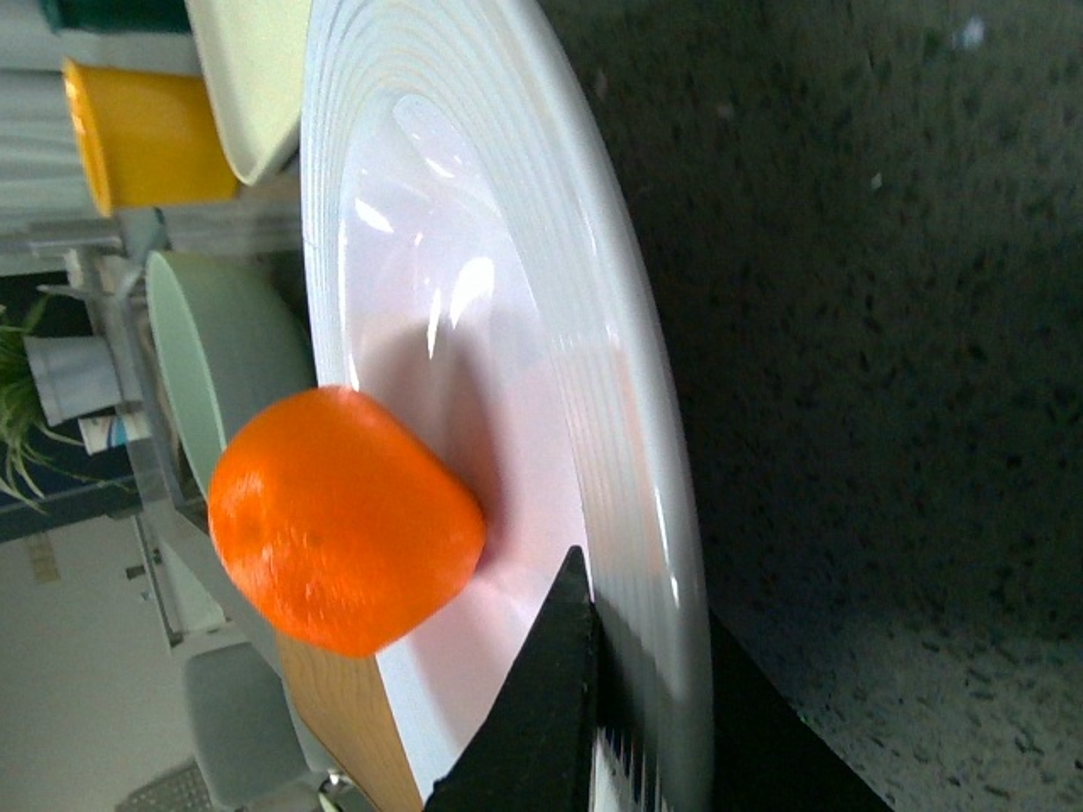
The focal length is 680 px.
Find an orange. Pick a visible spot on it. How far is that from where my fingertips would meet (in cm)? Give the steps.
Where the fingertips would meet: at (595, 565), depth ≈ 10.0 cm
Orange: at (347, 533), depth ≈ 15.0 cm
Forward = object depth − fingertip depth = 15.0 − 10.0 = 5.0 cm
Right of the fingertips ≈ -5.1 cm
Down from the fingertips ≈ 0.4 cm
Total distance = √(forward² + right² + down²) = √(5.0² + (-5.1)² + 0.4²) = 7.2 cm
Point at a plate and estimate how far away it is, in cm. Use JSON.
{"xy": [479, 295], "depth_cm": 16.3}
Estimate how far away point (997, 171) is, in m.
0.088
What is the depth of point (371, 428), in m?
0.161
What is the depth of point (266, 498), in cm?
15.2
